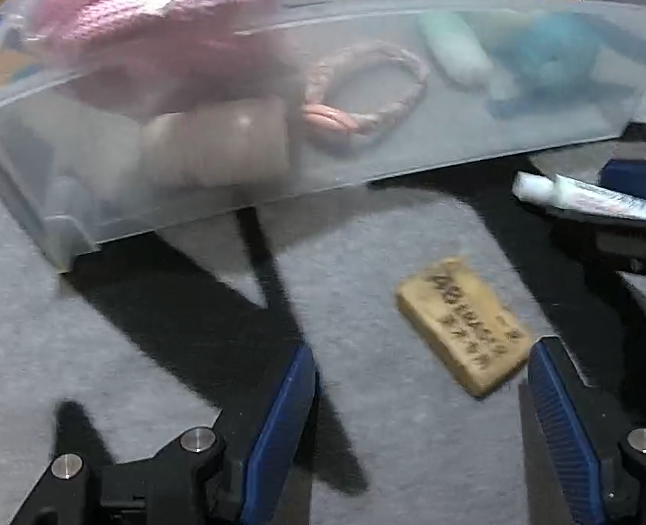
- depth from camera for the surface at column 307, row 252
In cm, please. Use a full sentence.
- Relative to the camera, the surface at column 307, row 252 sits at a depth of 15.7 cm.
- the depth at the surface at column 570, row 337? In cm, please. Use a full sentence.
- In this image, the depth of the surface at column 570, row 337 is roughly 13.5 cm.
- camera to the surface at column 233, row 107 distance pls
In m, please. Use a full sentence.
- The camera is separated from the surface at column 233, row 107 by 0.128 m.
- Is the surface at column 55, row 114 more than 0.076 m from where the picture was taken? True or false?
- true
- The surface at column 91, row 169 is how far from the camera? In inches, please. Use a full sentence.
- The surface at column 91, row 169 is at a depth of 5.2 in.
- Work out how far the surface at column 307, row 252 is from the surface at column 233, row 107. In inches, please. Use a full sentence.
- The Euclidean distance from the surface at column 307, row 252 to the surface at column 233, row 107 measures 2.1 in.
